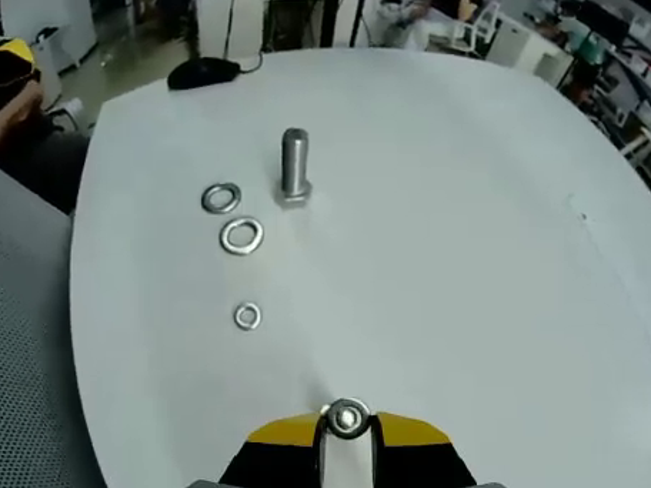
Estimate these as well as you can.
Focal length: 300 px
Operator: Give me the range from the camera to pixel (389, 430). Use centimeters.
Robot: roughly 8.3cm
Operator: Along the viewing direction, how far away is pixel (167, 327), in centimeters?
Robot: roughly 18.8cm
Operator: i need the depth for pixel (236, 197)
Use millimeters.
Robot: roughly 257mm
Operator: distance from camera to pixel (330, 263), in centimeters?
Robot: roughly 22.8cm
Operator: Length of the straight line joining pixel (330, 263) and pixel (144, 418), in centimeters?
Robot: roughly 17.9cm
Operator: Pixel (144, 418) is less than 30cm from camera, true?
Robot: yes
